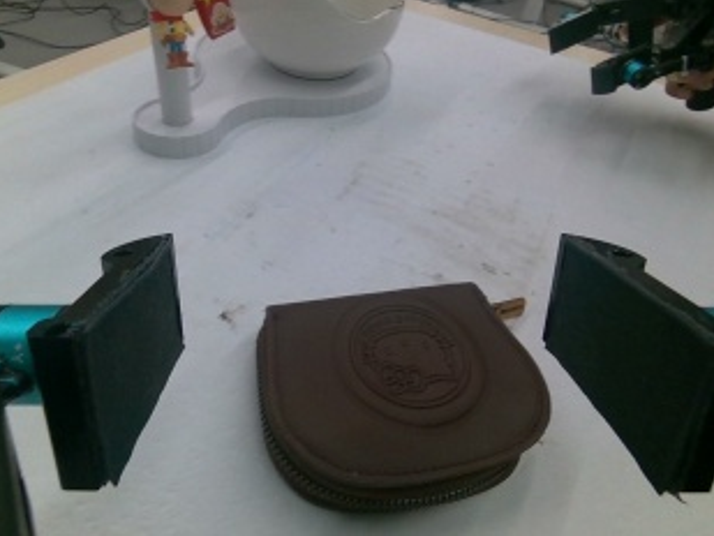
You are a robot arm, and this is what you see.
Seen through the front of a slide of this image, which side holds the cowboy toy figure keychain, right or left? left
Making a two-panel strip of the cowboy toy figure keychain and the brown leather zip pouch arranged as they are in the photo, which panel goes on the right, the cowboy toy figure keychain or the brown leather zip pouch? the brown leather zip pouch
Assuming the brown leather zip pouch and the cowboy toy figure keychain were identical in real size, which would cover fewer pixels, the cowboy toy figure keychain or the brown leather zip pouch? the cowboy toy figure keychain
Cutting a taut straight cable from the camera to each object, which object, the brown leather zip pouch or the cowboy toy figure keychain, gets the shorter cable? the brown leather zip pouch
